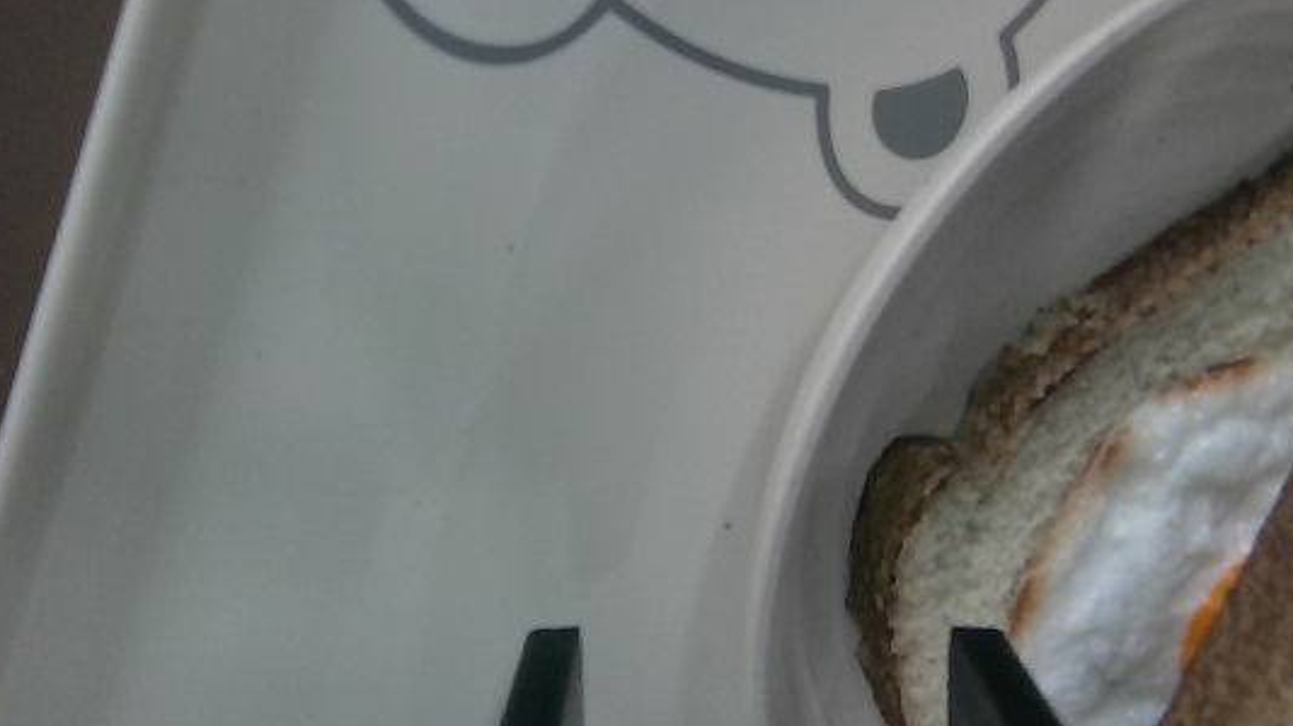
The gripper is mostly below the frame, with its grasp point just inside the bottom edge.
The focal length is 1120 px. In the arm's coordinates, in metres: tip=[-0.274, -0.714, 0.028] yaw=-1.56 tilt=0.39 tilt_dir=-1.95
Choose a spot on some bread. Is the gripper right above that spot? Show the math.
Bread: at (1284, 269)
Spot straight below the gripper: (695, 607)
Error right in the image ~ 0.095 m
Error up in the image ~ 0.052 m
Image right, in the arm's axes = (cos(yaw), sin(yaw)) = (cos(-1.56), sin(-1.56)) = (0.011, -1.000)
Image up, in the arm's axes = (-sin(yaw), cos(yaw)) = (1.000, 0.011)
Move = error right * image right + error up * image up = 0.095 * (0.011, -1.000) + 0.052 * (1.000, 0.011) = (0.053, -0.094) m
Goal = tip + move = (-0.274, -0.714) + (0.053, -0.094) = (-0.221, -0.808) m
Length of the move = sqrt(0.053**2 + (-0.094)**2) = 0.108 m
Lined up (within 0.02 m)? 0.108 >= 0.02, so no
